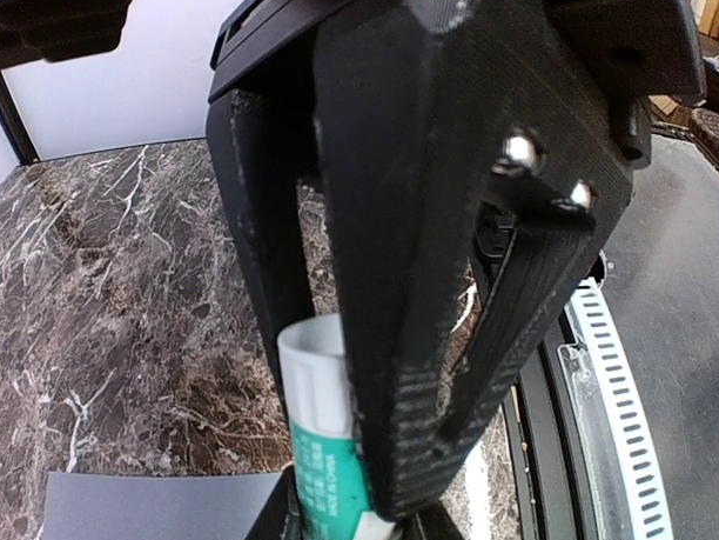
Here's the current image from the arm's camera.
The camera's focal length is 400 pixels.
Seen from the camera, the surface at (37,428) lies at a depth of ten inches.
In this image, the depth of the surface at (334,332) is roughly three inches.
In this image, the depth of the surface at (176,314) is roughly thirteen inches.
The surface at (175,335) and the surface at (321,422) differ in depth, and the closer of them is the surface at (321,422).
The surface at (34,287) has a depth from the camera of thirteen inches.
The camera is separated from the surface at (477,331) by three inches.
The segment joining the surface at (176,314) and the surface at (334,332) has a length of twelve inches.
The straight-line distance between the surface at (175,335) and the surface at (477,331) is twelve inches.
